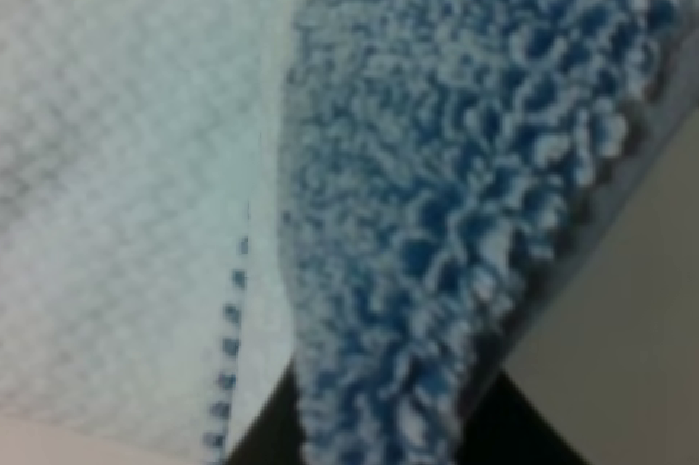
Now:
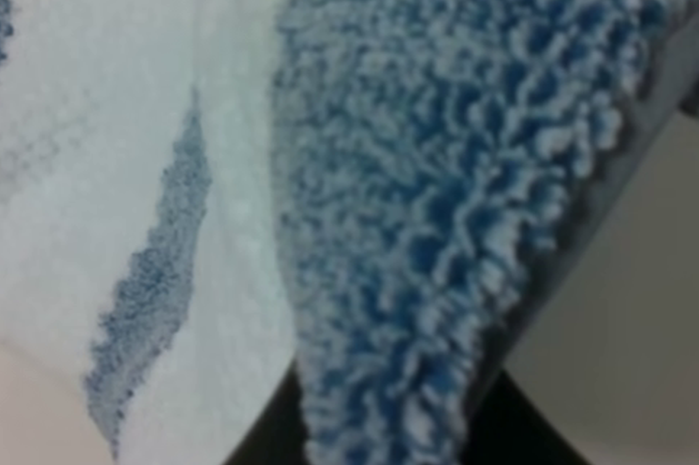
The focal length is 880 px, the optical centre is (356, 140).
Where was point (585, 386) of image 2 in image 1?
[666, 415]
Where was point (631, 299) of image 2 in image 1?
out of view
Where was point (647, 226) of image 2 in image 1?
out of view
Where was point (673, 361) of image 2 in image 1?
out of view
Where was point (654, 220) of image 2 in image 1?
out of view
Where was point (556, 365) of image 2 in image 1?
[625, 391]
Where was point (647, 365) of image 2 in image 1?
out of view
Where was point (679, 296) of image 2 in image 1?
out of view
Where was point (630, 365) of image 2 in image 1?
out of view
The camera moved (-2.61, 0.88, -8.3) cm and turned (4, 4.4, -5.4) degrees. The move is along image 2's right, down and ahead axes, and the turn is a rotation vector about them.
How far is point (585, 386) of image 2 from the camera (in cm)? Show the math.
In image 1: (666, 415)
Lens distortion: small
Without the rotation = (666, 415) rotated by (-4, -4.4, 5.4) degrees = (569, 502)
Shift in y = 502 − 386 = 116 px
Pixels from centre = 502 − 140 = 362 px
Depth = (focal length × move down − pixels from centre × move ahead) / shift = (880 × 0.88 − 362 × (-8.3)) / 116 = (774.4 − (-3004.6)) / 116 = 3779 / 116 = 32.6 cm
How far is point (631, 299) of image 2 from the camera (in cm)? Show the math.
In image 1: out of view, so can't triangulate
Depth ≈ 32.2 cm
